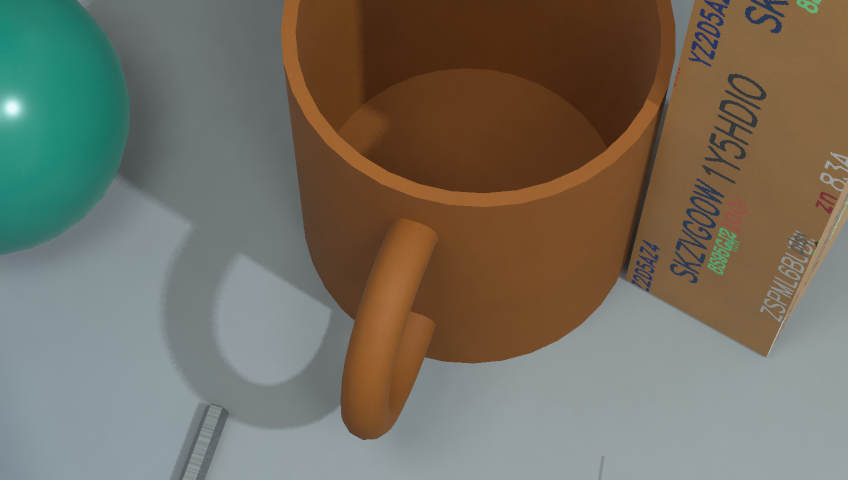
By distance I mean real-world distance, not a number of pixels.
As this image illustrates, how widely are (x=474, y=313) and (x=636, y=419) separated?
0.167 ft

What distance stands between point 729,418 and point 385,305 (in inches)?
4.24

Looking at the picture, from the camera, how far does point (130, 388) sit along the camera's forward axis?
1.460 feet

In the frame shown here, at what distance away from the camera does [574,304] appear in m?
0.436

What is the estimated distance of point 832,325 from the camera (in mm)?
452

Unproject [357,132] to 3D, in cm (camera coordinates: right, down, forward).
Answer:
(-1.6, -2.6, 46.9)

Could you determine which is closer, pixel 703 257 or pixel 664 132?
pixel 664 132

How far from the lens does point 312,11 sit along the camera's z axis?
0.407 meters

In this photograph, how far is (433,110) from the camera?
1.548 ft

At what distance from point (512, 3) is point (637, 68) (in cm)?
4.1

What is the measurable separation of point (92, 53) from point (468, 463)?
0.126 m

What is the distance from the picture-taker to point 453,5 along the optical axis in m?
0.450

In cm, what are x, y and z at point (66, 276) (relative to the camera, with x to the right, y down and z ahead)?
(-8.6, 0.9, 45.7)

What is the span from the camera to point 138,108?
1.563 feet

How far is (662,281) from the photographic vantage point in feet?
1.463

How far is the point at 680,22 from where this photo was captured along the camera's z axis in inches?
19.20

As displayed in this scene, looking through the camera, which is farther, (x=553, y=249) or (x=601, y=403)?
(x=601, y=403)

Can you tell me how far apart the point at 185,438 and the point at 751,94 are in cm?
16.0

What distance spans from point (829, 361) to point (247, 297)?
5.46 inches

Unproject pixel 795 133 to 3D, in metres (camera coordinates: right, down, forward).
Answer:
(0.070, -0.020, 0.361)
